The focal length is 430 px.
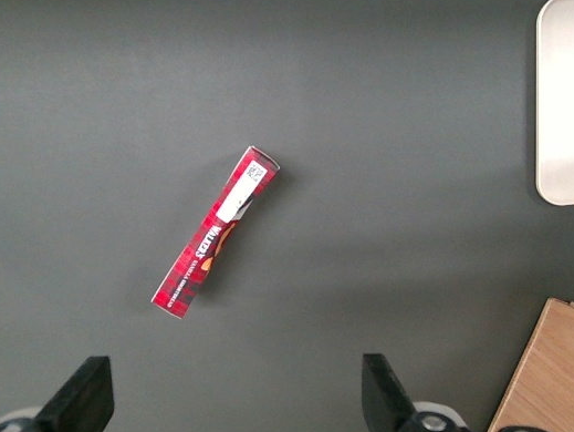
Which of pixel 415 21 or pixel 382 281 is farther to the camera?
pixel 382 281

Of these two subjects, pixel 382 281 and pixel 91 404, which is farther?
pixel 382 281

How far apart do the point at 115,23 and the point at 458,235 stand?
0.517 metres

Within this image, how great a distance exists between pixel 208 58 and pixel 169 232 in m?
0.227

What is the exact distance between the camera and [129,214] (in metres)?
0.555

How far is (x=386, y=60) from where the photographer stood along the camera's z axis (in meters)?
0.544

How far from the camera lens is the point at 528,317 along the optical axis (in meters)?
0.608

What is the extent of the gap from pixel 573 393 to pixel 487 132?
33.3 centimetres

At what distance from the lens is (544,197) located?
1.901 ft

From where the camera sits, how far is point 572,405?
523 mm

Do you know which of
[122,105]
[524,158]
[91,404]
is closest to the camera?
[91,404]

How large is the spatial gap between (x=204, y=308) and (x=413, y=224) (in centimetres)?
30.3

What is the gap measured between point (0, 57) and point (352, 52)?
17.28 inches

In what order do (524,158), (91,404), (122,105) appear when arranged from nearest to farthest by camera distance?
(91,404) → (122,105) → (524,158)

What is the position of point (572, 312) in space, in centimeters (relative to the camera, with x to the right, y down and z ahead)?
(36.1, 12.3, 55.9)

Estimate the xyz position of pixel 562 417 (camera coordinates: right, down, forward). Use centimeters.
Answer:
(33.2, 24.3, 53.1)

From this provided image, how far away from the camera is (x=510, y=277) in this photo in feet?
1.962

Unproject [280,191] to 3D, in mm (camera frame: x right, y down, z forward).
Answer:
(-9, -32, 561)

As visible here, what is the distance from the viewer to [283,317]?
1.939 feet

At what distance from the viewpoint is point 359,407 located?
626 mm

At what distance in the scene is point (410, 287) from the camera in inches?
23.38

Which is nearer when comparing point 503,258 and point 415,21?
point 415,21

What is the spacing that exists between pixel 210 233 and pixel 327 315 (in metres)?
0.210
